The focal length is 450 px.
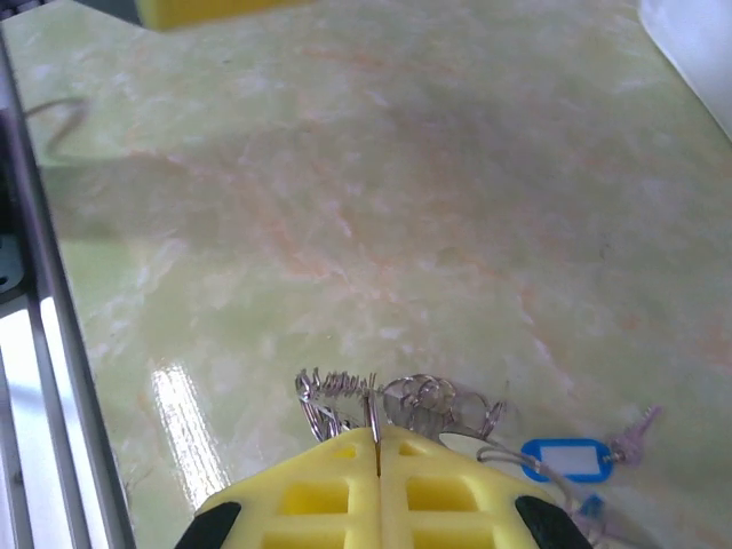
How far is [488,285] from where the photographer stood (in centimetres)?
29.1

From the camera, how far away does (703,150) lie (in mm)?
322

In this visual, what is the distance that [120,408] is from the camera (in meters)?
0.28

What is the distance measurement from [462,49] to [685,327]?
0.28 m

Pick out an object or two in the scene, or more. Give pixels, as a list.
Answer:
- keyring (336, 391)

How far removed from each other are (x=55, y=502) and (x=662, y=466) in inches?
13.60

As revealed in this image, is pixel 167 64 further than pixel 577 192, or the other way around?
pixel 167 64

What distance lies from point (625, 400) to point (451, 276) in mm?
125

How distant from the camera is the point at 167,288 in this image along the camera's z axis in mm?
307

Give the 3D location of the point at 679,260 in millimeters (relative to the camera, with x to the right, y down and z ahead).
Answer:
(203, -10, 289)

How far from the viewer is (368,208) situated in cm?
32.2

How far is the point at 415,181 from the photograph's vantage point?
329mm

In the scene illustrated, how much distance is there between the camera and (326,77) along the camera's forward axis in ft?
1.25

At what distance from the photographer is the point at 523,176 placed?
0.32m

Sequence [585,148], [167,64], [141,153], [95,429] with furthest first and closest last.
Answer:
[167,64] → [141,153] → [585,148] → [95,429]

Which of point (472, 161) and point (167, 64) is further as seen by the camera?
point (167, 64)

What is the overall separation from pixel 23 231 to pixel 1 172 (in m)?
0.07

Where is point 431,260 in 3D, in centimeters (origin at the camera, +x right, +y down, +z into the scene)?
(4.2, -1.0, 30.2)
